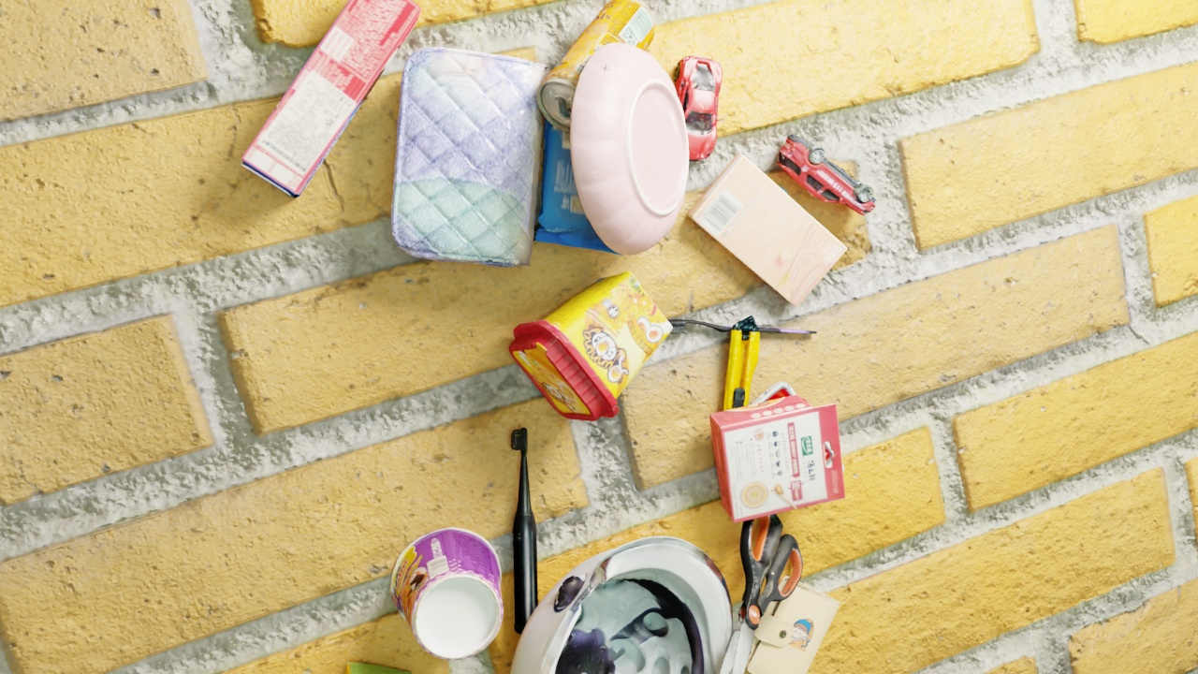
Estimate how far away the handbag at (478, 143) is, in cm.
80.5
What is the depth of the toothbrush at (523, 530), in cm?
87.8
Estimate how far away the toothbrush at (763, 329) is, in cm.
93.0
